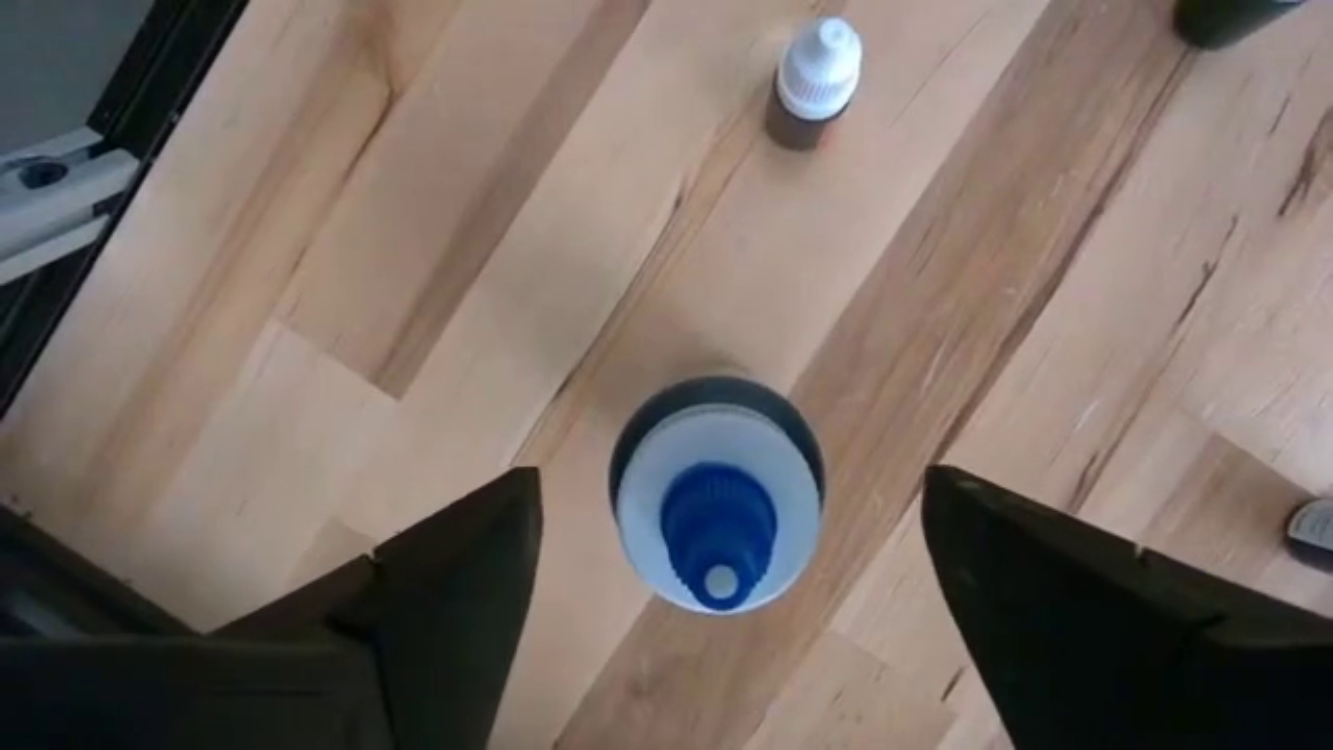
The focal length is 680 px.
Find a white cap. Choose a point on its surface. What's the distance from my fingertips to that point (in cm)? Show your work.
Where the fingertips would meet: pixel (740, 493), depth ≈ 10.9 cm
White cap: pixel (821, 61), depth ≈ 14.1 cm
Forward = object depth − fingertip depth = 14.1 − 10.9 = 3.2 cm
Right of the fingertips ≈ 2.0 cm
Down from the fingertips ≈ -8.5 cm
Total distance = √(forward² + right² + down²) = √(3.2² + 2.0² + (-8.5)²) = 9.3 cm
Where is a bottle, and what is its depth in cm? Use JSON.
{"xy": [715, 457], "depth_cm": 8.5}
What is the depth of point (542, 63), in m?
0.18
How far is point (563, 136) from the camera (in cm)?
18.1
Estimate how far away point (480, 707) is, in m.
0.08
